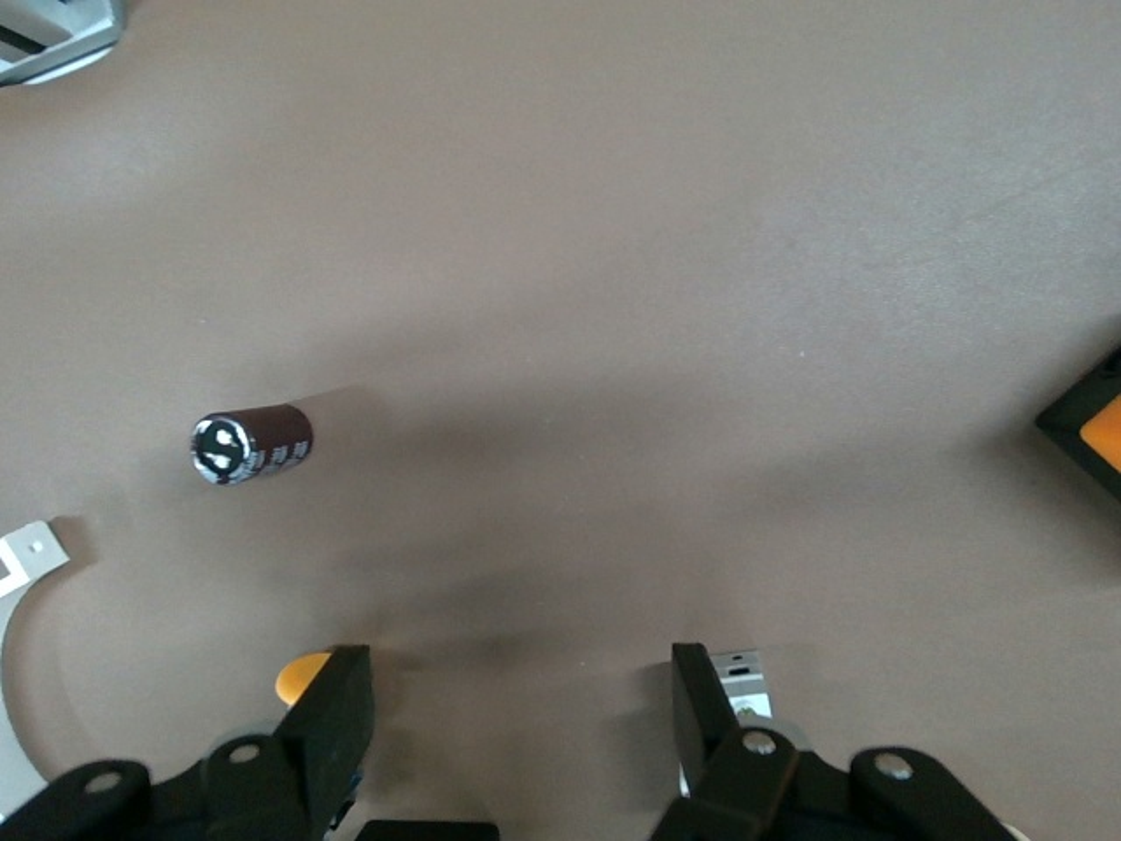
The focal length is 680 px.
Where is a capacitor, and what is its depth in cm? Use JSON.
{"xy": [239, 445], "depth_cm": 27.3}
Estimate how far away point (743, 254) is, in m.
0.274
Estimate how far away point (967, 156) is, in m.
0.255
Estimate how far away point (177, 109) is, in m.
0.316
